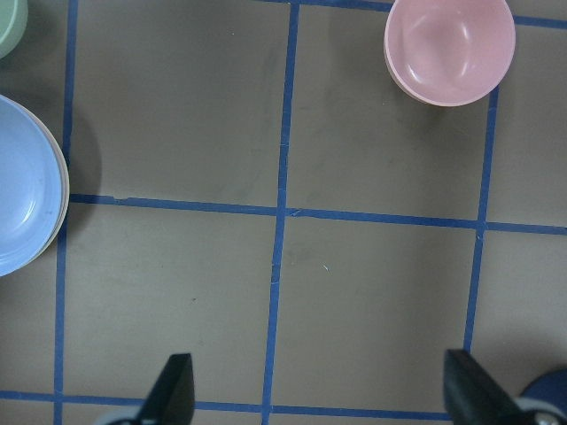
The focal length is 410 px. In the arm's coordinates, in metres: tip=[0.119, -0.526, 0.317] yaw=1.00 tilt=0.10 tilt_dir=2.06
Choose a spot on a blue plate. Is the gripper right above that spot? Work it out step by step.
Blue plate: pixel (30, 173)
Spot straight below the gripper: (285, 258)
Gap right in the picture ≈ -0.280 m
Gap up in the picture ≈ 0.105 m
Picture right, in the arm's axes = (cos(yaw), sin(yaw)) = (cos(1.00), sin(1.00)) = (0.540, 0.841)
Picture up, in the arm's axes = (-sin(yaw), cos(yaw)) = (-0.841, 0.540)
Move = gap right × picture right + gap up × picture up = -0.280 × (0.540, 0.841) + 0.105 × (-0.841, 0.540) = (-0.240, -0.179) m
Goal = tip + move = (0.119, -0.526) + (-0.240, -0.179) = (-0.121, -0.705) m
Length of the move = √((-0.240)² + (-0.179)²) = 0.299 m
Lined up (within 0.02 m)? 0.299 ≥ 0.02, so no
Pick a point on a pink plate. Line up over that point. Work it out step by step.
Pink plate: pixel (447, 48)
Spot straight below the gripper: (285, 258)
Gap right in the picture ≈ 0.189 m
Gap up in the picture ≈ 0.237 m
Picture right, in the arm's axes = (cos(yaw), sin(yaw)) = (cos(1.00), sin(1.00)) = (0.540, 0.841)
Picture up, in the arm's axes = (-sin(yaw), cos(yaw)) = (-0.841, 0.540)
Move = gap right × picture right + gap up × picture up = 0.189 × (0.540, 0.841) + 0.237 × (-0.841, 0.540) = (-0.097, 0.287) m
Goal = tip + move = (0.119, -0.526) + (-0.097, 0.287) = (0.022, -0.239) m
Length of the move = √((-0.097)² + 0.287²) = 0.303 m
Lined up before the move (within 0.02 m)? 0.303 ≥ 0.02, so no
